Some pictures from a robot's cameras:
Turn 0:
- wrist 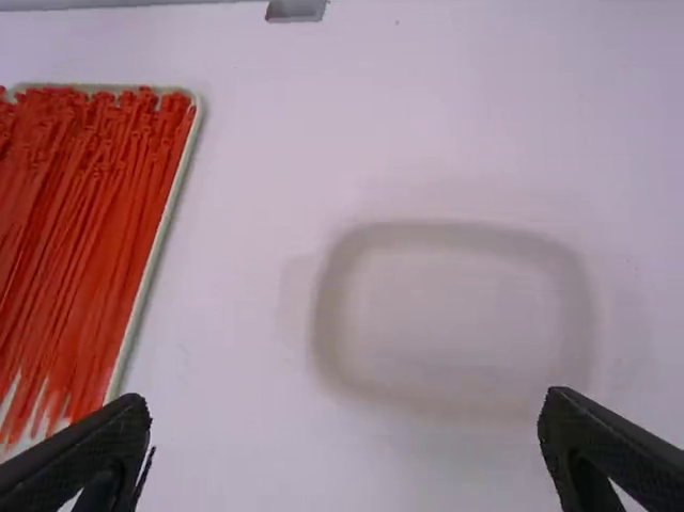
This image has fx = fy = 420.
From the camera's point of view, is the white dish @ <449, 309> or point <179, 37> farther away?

Point <179, 37>.

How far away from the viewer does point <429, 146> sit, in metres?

Roughly 0.359 m.

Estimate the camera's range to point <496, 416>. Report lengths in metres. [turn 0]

Roughly 0.284 m.

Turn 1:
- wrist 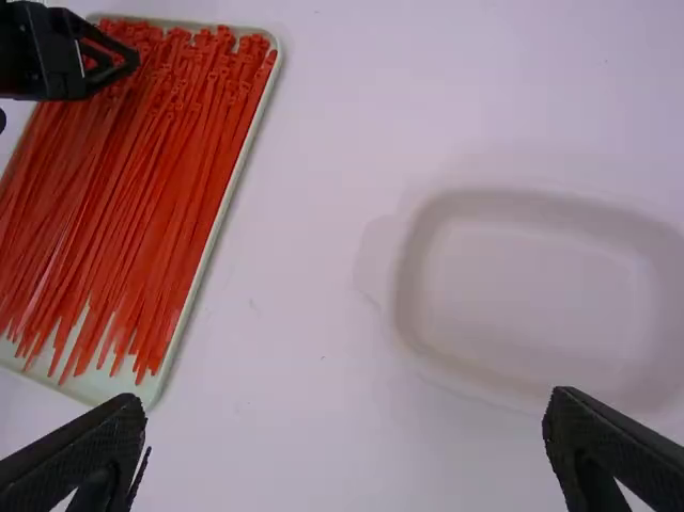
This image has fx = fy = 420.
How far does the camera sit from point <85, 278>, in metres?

Roughly 0.382 m.

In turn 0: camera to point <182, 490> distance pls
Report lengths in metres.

Roughly 0.316 m.

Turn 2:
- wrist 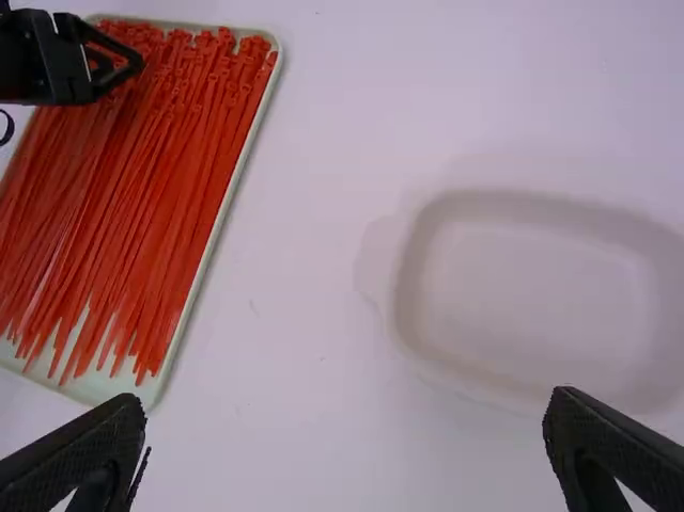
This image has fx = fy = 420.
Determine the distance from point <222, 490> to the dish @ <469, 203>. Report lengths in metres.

Roughly 0.285 m.

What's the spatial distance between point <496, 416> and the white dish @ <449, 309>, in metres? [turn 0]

Roughly 0.079 m.

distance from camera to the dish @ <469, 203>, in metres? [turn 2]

Roughly 0.303 m.

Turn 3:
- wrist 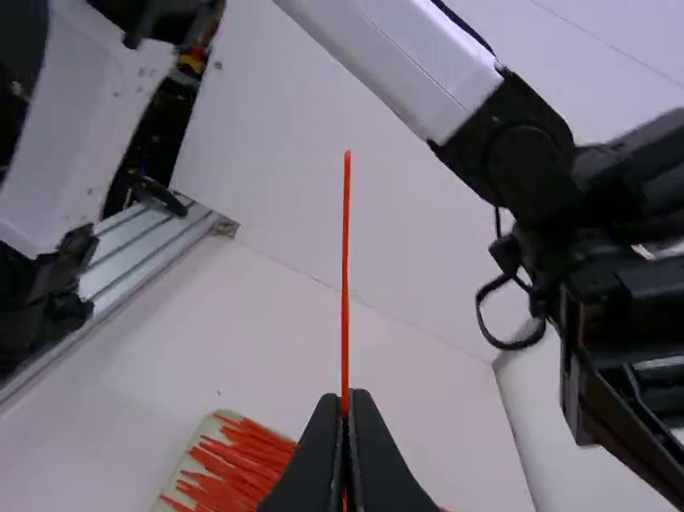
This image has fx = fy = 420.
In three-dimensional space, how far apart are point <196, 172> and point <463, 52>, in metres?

Roughly 0.688 m.

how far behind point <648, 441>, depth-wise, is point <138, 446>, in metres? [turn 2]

Roughly 0.027 m.

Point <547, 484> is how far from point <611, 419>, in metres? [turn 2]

Roughly 0.244 m.

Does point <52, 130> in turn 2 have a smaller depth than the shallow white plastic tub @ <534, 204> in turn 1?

No.

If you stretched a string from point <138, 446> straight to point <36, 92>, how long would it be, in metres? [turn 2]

Roughly 0.342 m.

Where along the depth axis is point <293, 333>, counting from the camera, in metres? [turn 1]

Roughly 0.334 m.

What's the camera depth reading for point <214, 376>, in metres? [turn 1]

Roughly 0.339 m.

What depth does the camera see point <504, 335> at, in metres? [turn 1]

Roughly 0.296 m.

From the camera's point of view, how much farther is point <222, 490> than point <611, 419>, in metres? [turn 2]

Roughly 0.242 m.

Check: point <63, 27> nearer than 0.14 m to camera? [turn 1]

No.

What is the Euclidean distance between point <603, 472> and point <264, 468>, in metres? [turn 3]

Roughly 0.459 m.

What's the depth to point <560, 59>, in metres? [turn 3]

Roughly 0.650 m.

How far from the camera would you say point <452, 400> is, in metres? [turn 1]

Roughly 0.296 m.

